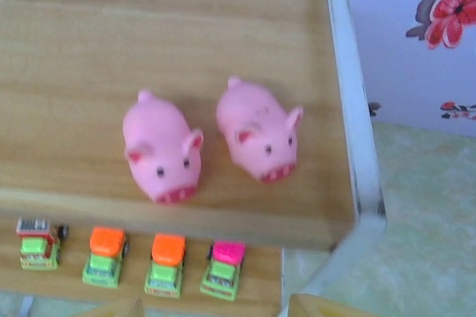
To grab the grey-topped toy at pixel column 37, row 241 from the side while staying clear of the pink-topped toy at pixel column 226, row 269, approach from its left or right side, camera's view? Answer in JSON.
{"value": "left"}
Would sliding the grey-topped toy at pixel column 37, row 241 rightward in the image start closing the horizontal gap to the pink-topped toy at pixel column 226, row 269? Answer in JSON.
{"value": "yes"}
